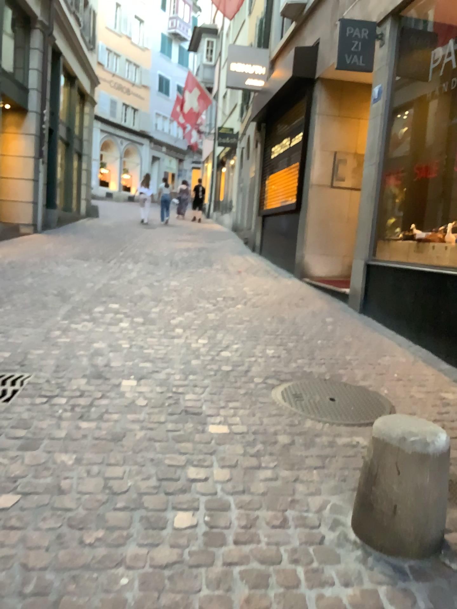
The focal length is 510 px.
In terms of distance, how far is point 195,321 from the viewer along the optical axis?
15.4 feet

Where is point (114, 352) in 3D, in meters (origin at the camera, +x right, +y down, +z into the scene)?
(-0.83, 0.40, 3.74)

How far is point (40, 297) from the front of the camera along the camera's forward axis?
494 centimetres

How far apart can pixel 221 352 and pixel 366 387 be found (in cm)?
111

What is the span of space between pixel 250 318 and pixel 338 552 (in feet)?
10.7

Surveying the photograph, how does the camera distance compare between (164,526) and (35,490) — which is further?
(35,490)

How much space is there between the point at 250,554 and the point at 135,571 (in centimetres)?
38

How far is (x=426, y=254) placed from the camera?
468 cm

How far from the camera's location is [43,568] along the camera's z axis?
63.0 inches

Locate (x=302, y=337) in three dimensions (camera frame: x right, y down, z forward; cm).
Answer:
(66, 35, 450)

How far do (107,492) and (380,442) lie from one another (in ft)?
3.50

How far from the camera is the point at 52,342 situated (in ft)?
12.6

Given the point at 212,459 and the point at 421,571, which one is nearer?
the point at 421,571

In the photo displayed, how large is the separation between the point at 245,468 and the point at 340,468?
44 centimetres

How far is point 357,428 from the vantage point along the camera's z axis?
2.74m

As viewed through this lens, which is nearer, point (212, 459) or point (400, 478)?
point (400, 478)

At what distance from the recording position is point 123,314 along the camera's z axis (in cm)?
472

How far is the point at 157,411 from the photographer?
279 cm

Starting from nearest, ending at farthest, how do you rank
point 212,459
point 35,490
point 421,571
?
point 421,571
point 35,490
point 212,459

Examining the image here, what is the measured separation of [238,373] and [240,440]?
3.22 feet

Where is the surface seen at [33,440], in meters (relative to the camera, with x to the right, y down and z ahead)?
(-0.90, 0.66, 2.38)

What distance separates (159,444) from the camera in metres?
2.42

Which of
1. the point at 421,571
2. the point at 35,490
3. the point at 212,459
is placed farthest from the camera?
the point at 212,459
